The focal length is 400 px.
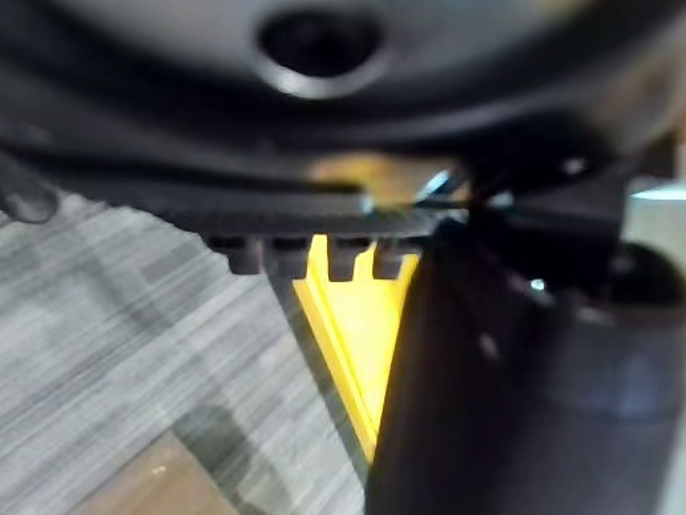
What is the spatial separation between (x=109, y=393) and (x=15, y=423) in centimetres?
12.9

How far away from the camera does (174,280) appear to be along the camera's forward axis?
69.5cm

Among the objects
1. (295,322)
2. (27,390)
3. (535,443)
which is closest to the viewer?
(535,443)

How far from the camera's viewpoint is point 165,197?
0.060 meters

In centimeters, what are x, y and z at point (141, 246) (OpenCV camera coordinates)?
(-33.0, -1.7, 65.2)

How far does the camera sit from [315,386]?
98.4 cm

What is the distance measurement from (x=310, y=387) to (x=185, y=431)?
12.51 inches

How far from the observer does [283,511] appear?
973 mm

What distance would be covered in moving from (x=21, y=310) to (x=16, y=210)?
0.486 feet

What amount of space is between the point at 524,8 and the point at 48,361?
29.11 inches

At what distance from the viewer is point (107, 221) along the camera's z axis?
2.017ft

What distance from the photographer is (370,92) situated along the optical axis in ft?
0.154

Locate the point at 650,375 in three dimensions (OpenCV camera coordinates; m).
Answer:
(0.035, 0.014, 0.045)

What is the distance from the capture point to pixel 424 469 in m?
0.058

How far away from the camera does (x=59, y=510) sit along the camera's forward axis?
0.617 meters

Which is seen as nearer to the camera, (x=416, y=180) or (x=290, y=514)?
(x=416, y=180)

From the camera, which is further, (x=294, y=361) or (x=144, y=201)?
(x=294, y=361)

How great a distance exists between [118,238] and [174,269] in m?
0.100

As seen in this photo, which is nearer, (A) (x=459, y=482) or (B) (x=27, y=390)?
(A) (x=459, y=482)

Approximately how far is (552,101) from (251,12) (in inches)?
1.37

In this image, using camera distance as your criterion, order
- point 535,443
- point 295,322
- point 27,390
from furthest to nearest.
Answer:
point 295,322 > point 27,390 > point 535,443

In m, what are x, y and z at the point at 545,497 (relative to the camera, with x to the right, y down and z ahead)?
(0.025, 0.030, 0.047)

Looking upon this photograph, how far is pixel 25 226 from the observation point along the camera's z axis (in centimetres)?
55.2
